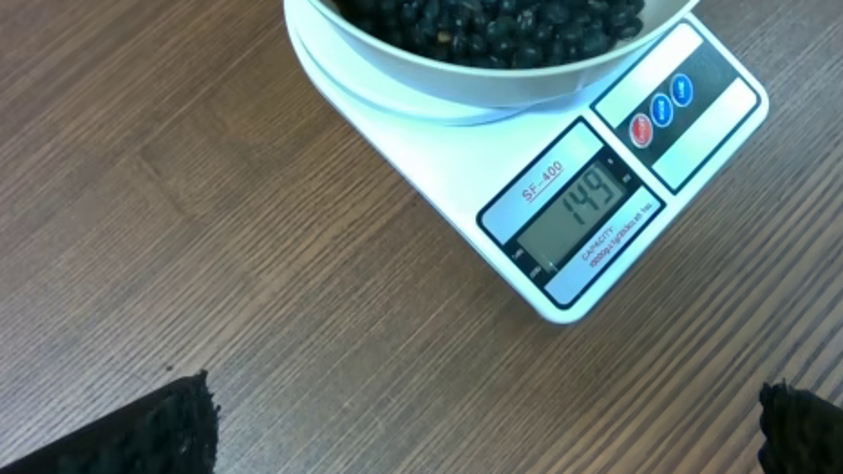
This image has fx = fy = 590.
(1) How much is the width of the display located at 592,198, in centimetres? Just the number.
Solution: 2
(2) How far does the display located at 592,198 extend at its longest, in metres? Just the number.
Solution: 0.05
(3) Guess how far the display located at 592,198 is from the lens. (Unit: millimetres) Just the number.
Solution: 257
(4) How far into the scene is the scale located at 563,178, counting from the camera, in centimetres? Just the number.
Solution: 26
